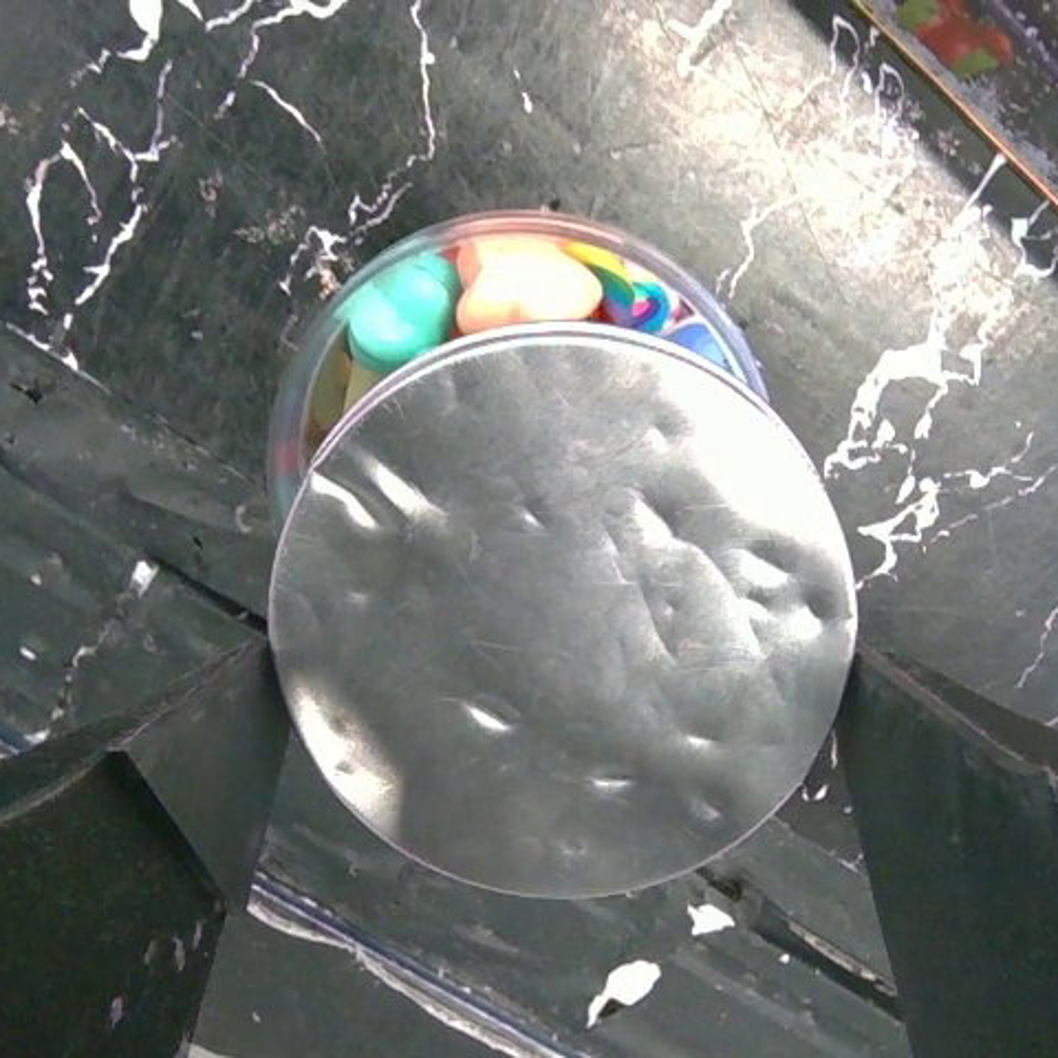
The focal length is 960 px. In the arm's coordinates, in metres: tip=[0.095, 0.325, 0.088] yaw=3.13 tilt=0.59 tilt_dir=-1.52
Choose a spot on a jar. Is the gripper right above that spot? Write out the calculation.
Jar: at (400, 298)
Where the gripper would land: (562, 661)
Offset right in the image ≈ -0.028 m
Offset up in the image ≈ 0.054 m
Image right, in the arm's axes = (cos(yaw), sin(yaw)) = (cos(3.13), sin(3.13)) = (-1.000, 0.012)
Image up, in the arm's axes = (-sin(yaw), cos(yaw)) = (-0.012, -1.000)
Move = offset right × image right + offset up × image up = -0.028 × (-1.000, 0.012) + 0.054 × (-0.012, -1.000) = (0.027, -0.054) m
New position = tip + move = (0.095, 0.325) + (0.027, -0.054) = (0.122, 0.271) m
Distance to move = √(0.027² + (-0.054)²) = 0.060 m
Lined up (within 0.02 m)? 0.060 ≥ 0.02, so no
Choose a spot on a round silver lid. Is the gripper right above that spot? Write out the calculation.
Round silver lid: at (563, 627)
Where the gripper would land: (562, 661)
Offset right in the image ≈ 0.001 m
Offset up in the image ≈ 0.012 m
Image right, in the arm's axes = (cos(yaw), sin(yaw)) = (cos(3.13), sin(3.13)) = (-1.000, 0.012)
Image up, in the arm's axes = (-sin(yaw), cos(yaw)) = (-0.012, -1.000)
Move = offset right × image right + offset up × image up = 0.001 × (-1.000, 0.012) + 0.012 × (-0.012, -1.000) = (-0.001, -0.012) m
New position = tip + move = (0.095, 0.325) + (-0.001, -0.012) = (0.094, 0.313) m
Distance to move = √((-0.001)² + (-0.012)²) = 0.012 m
Lined up (within 0.02 m)? 0.012 < 0.02, so yes
